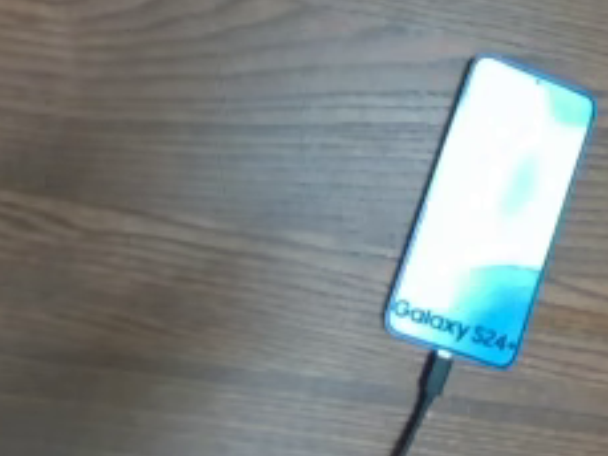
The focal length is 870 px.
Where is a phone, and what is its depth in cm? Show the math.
Location: (476, 258)
Edges: (446, 349), (538, 75)
Size in the image = √((538 - 446)² + (349 - 75)²) = 289 px
Actual size ≈ 15.6 cm
Depth = focal length × actual size / size in the image = 870 × 15.6 / 289 = 47.0 cm
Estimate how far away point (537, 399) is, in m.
0.474
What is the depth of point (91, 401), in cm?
42.8
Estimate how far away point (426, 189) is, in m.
0.465
